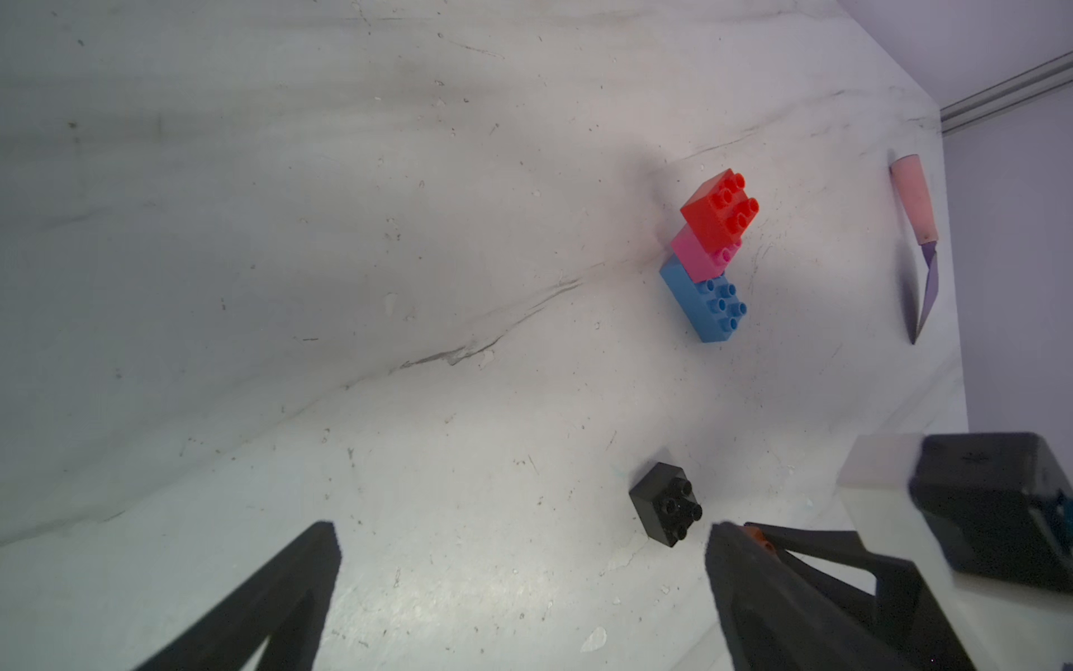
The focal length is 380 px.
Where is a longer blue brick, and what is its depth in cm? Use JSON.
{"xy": [713, 308], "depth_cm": 25.8}
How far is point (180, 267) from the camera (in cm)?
14.7
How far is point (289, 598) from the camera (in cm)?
7.6
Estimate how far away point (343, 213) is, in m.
0.176
